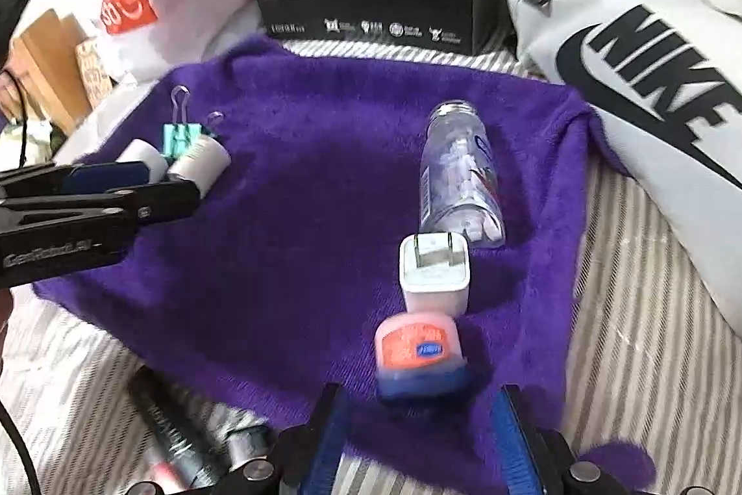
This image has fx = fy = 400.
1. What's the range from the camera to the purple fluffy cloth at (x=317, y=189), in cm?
Approx. 21.4 centimetres
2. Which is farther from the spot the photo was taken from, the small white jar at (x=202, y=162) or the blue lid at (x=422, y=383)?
The small white jar
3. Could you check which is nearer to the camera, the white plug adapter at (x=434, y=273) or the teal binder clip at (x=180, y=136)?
The white plug adapter
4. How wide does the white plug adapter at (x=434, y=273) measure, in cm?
Approx. 2.8 centimetres
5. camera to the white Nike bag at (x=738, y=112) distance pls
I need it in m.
Approx. 0.113 metres
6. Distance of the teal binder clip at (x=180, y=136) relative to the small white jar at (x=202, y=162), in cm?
Approx. 6.0 centimetres
